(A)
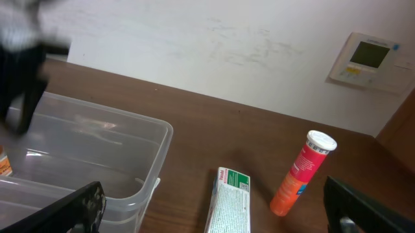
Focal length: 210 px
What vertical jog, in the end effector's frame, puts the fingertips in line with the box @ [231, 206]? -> Moving 14.3 centimeters down aligns it.
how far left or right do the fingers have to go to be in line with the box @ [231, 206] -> Approximately 3.1 centimeters to the right.
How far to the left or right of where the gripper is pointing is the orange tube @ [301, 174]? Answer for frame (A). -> About 12.2 centimeters to the right.
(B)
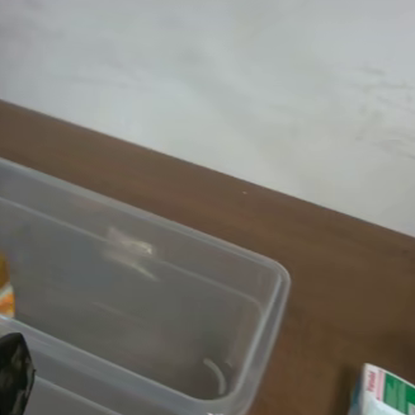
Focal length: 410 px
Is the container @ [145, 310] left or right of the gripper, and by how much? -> 6.9 centimeters to the left, approximately.
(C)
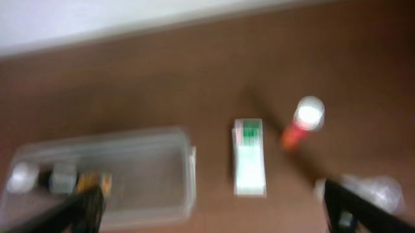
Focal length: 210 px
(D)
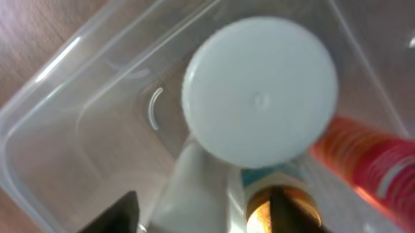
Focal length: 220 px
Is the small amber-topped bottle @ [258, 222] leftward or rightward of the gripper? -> Right.
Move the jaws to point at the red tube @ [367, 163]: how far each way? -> The offset is 6.4 centimeters to the right and 2.3 centimeters up.
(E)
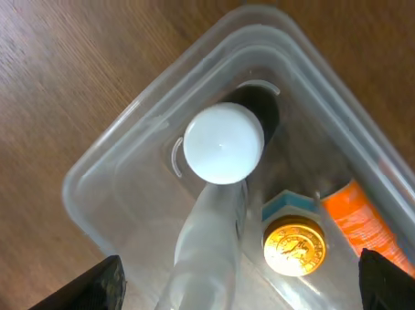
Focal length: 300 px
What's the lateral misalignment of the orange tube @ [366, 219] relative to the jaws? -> Approximately 9.6 centimeters to the right.
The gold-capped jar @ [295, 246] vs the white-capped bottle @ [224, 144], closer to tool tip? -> Pretty sure it's the white-capped bottle.
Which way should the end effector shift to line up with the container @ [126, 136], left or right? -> It's left for the container @ [126, 136].
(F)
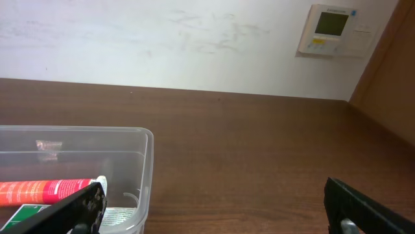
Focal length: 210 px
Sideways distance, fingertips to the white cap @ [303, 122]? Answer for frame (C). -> Close to 13.2 centimeters to the right.
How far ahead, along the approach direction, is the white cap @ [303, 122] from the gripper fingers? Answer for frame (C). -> Close to 18.6 centimeters.
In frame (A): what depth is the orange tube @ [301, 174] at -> About 26.8 centimeters from the camera.
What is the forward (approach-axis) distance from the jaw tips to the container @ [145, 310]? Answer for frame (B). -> 19.2 centimeters.
